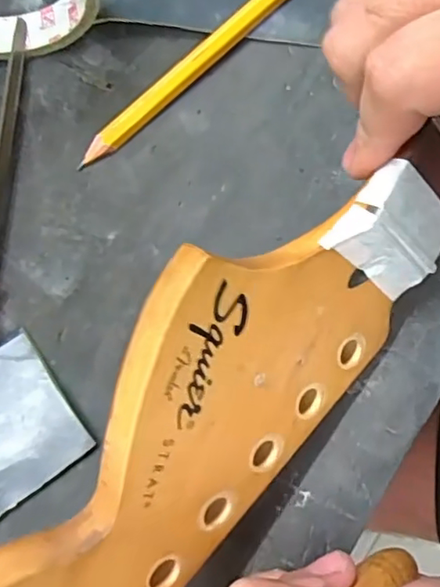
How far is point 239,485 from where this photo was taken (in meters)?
0.20

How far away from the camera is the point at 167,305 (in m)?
0.17

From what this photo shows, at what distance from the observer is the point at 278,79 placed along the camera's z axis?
0.24 metres

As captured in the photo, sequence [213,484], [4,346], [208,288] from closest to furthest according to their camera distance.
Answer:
[208,288]
[213,484]
[4,346]

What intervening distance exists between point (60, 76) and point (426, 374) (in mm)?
204

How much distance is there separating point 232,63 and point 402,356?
0.15 metres

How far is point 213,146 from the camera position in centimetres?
24.5

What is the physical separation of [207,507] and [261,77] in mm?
173

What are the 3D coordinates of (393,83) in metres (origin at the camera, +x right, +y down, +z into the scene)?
(0.049, -0.060, 0.154)

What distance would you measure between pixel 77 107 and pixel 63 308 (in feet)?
0.29

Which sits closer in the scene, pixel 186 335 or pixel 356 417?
pixel 186 335

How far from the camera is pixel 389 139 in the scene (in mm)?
174

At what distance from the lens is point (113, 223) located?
24.7 cm

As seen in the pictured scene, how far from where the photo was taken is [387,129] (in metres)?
0.17

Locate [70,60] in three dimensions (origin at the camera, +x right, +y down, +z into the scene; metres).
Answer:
(-0.066, -0.105, 0.256)

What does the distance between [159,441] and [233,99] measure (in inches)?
5.85

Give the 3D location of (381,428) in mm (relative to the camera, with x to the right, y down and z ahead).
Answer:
(65, 52, 227)

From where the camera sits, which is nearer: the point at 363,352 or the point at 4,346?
the point at 363,352

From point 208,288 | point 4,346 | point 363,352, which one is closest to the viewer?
point 208,288

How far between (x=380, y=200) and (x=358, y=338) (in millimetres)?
58

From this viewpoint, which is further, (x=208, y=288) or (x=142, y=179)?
(x=142, y=179)

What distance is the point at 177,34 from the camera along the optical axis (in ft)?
0.82

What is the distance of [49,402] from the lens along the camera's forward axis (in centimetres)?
23.6
